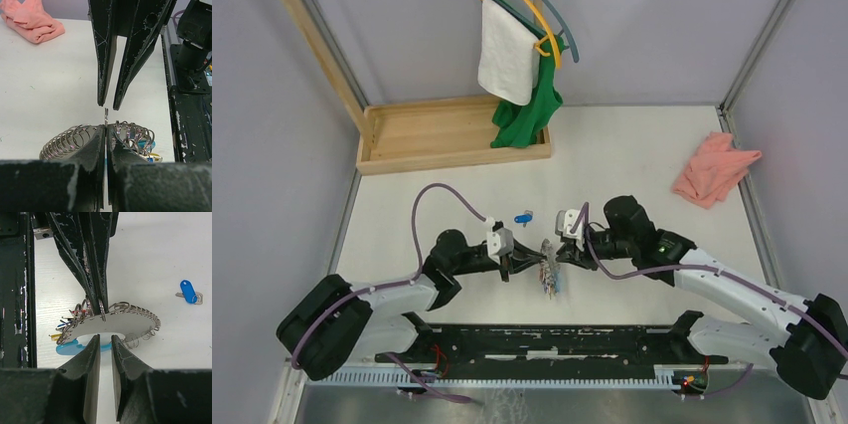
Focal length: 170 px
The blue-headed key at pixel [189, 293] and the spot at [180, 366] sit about 0.136 m from each other.
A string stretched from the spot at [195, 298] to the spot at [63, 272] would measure 0.251 m.
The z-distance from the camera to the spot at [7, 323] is 0.294 m.
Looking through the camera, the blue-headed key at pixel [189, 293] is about 0.321 m away.
